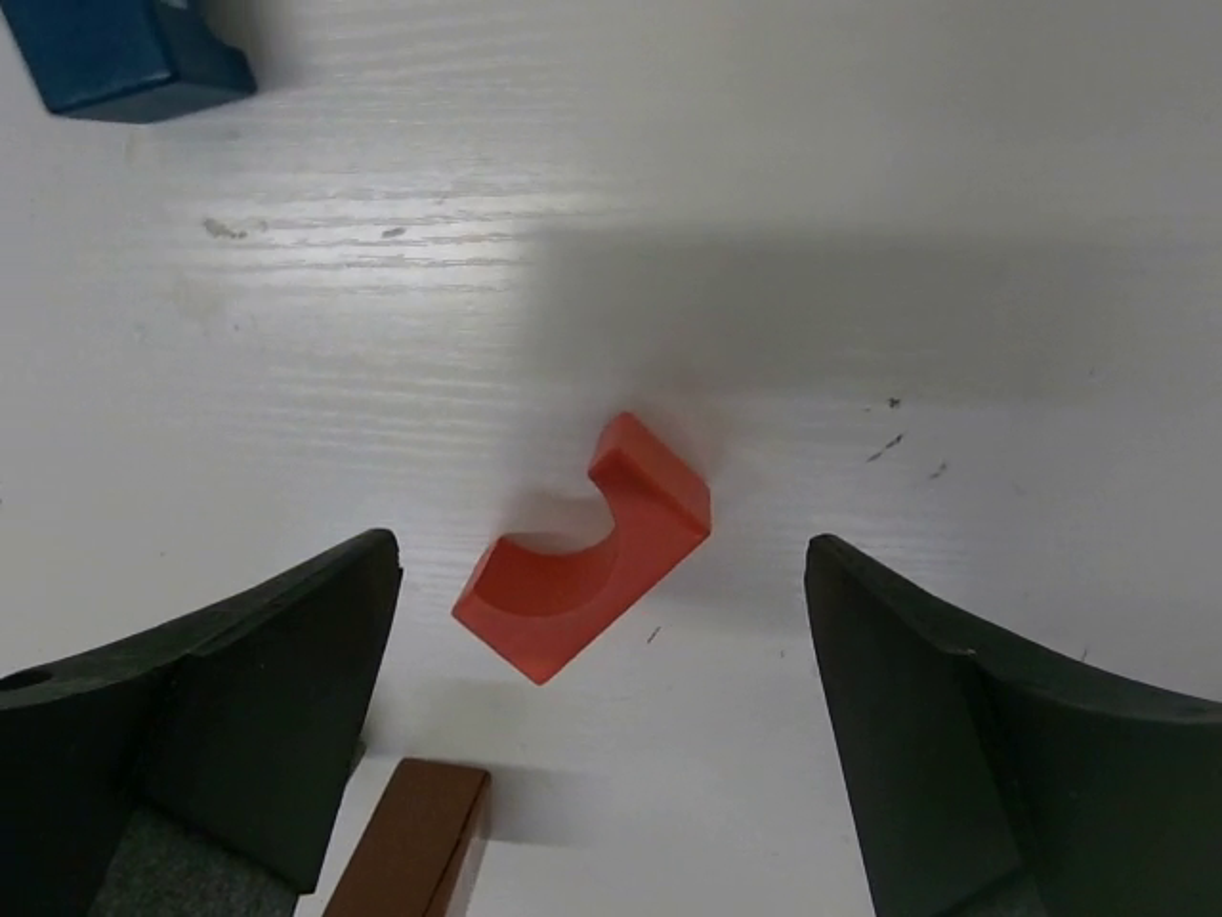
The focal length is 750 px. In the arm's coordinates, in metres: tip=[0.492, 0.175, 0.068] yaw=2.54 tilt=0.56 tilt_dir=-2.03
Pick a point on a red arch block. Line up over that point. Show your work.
Red arch block: at (537, 606)
Spot straight below the gripper: (609, 516)
Gap right in the image ≈ -0.018 m
Gap up in the image ≈ -0.027 m
Image right, in the arm's axes = (cos(yaw), sin(yaw)) = (cos(2.54), sin(2.54)) = (-0.824, 0.566)
Image up, in the arm's axes = (-sin(yaw), cos(yaw)) = (-0.566, -0.824)
Move = gap right × image right + gap up × image up = -0.018 × (-0.824, 0.566) + (-0.027) × (-0.566, -0.824) = (0.030, 0.012) m
Goal = tip + move = (0.492, 0.175) + (0.030, 0.012) = (0.522, 0.187) m
Distance to move = √(0.030² + 0.012²) = 0.032 m
Lined up before the move (within 0.02 m)? 0.032 ≥ 0.02, so no
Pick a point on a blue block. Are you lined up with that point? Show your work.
Blue block: at (134, 62)
Spot straight below the gripper: (609, 516)
Gap right in the image ≈ -0.090 m
Gap up in the image ≈ 0.091 m
Image right, in the arm's axes = (cos(yaw), sin(yaw)) = (cos(2.54), sin(2.54)) = (-0.824, 0.566)
Image up, in the arm's axes = (-sin(yaw), cos(yaw)) = (-0.566, -0.824)
Move = gap right × image right + gap up × image up = -0.090 × (-0.824, 0.566) + 0.091 × (-0.566, -0.824) = (0.023, -0.126) m
Goal = tip + move = (0.492, 0.175) + (0.023, -0.126) = (0.515, 0.049) m
Distance to move = √(0.023² + (-0.126)²) = 0.128 m
Lined up (within 0.02 m)? 0.128 ≥ 0.02, so no
